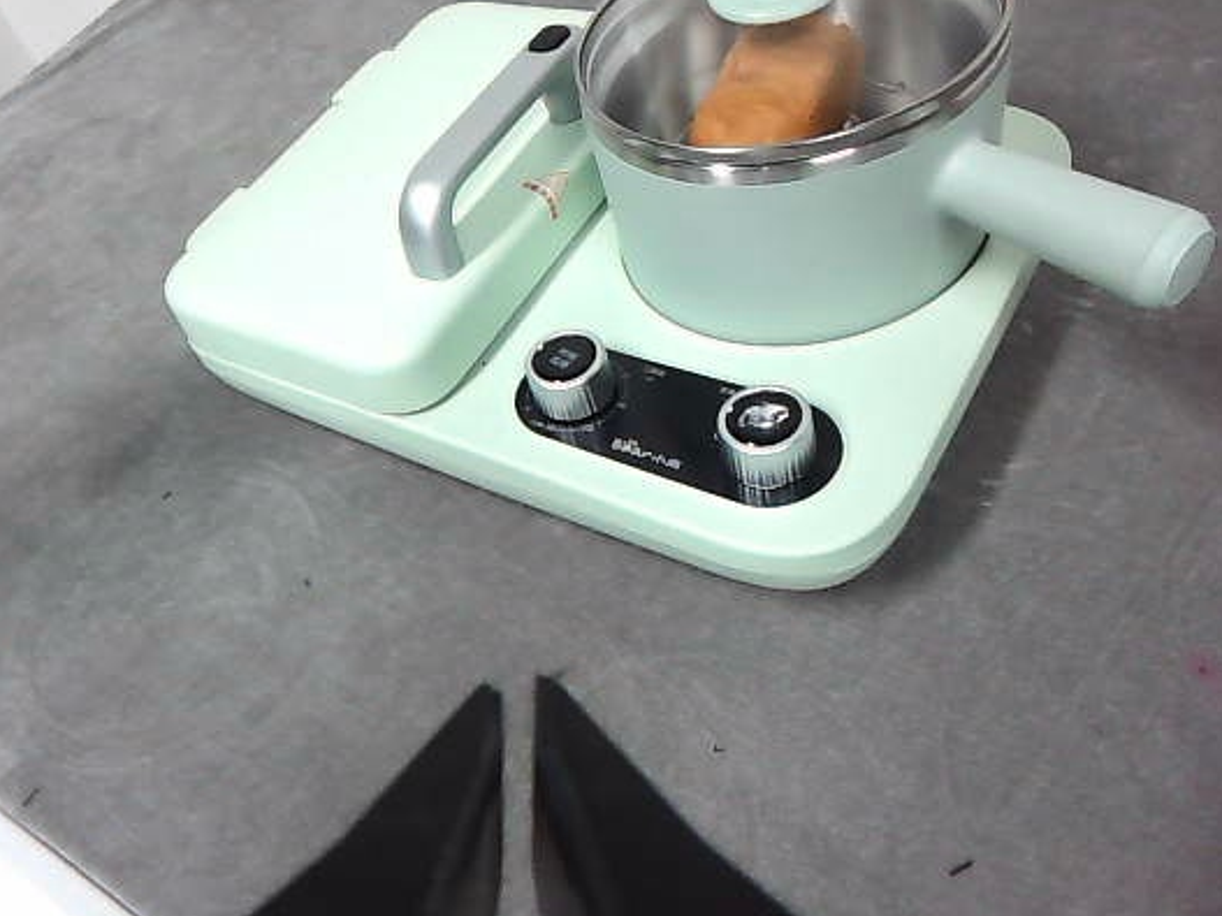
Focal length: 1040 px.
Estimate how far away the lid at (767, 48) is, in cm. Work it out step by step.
Physical span ≈ 15.3 cm
Opposite edges: (580, 48), (1007, 48)
Span in the image = 1007 - 580 = 427 px
Depth = focal length × physical span / span in the image = 1040 × 15.3 / 427 = 37.3 cm
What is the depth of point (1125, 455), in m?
0.406
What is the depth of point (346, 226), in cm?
48.3
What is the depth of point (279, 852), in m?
0.397
